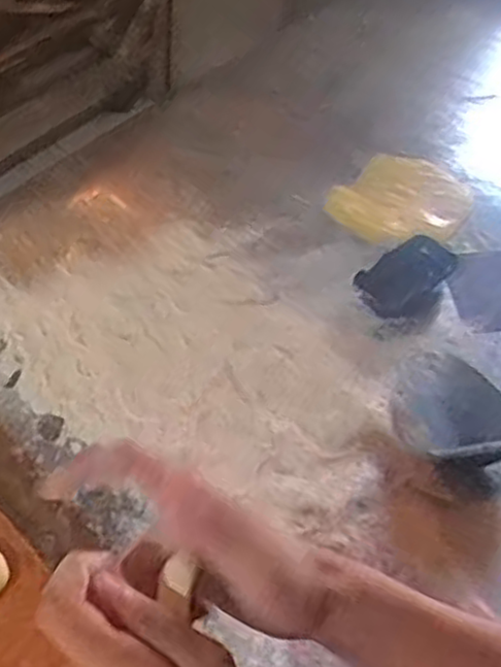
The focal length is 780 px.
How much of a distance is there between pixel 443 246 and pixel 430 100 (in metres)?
0.273

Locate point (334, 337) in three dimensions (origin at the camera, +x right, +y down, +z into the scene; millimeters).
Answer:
(78, 2, 745)

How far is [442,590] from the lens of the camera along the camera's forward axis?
2.046ft

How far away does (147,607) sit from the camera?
363 mm

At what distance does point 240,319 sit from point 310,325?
0.219ft

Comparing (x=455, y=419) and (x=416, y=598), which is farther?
(x=455, y=419)

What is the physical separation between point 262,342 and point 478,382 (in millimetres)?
189

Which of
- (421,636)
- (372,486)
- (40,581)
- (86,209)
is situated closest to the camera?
(421,636)

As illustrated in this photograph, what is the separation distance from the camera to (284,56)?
1.072 meters

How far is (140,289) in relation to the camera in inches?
29.48

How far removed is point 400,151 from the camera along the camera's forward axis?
975mm

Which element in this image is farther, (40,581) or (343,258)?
(343,258)

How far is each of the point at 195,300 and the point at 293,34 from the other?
518 mm

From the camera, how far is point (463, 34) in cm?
131.4

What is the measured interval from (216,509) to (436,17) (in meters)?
1.132

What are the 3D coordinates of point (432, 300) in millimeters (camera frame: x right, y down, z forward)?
(177, -34, 787)

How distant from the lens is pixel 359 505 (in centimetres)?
64.9

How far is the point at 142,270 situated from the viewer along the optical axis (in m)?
0.763

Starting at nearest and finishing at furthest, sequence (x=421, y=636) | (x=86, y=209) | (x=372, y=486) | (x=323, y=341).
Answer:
1. (x=421, y=636)
2. (x=372, y=486)
3. (x=323, y=341)
4. (x=86, y=209)

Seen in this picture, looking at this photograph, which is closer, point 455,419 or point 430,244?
point 455,419

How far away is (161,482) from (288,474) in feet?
0.878

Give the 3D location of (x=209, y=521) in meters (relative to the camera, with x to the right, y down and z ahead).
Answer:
(-0.020, 0.088, 0.381)

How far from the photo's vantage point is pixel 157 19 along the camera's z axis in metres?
2.256
